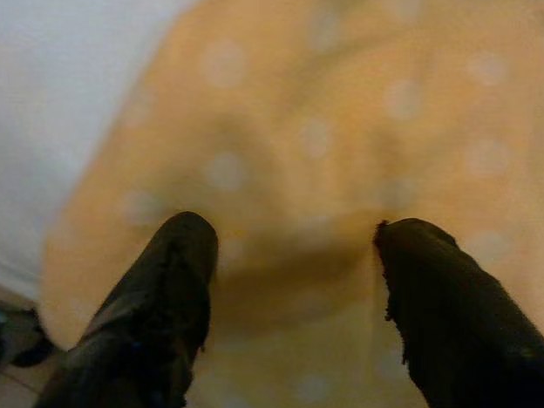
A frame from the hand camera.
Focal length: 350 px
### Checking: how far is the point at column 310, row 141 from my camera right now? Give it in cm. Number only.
9.7

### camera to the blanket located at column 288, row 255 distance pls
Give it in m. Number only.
0.101

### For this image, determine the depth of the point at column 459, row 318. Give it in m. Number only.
0.066

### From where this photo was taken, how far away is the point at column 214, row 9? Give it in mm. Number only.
96

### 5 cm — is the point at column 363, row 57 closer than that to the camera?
No

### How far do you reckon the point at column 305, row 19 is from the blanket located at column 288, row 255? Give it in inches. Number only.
2.5

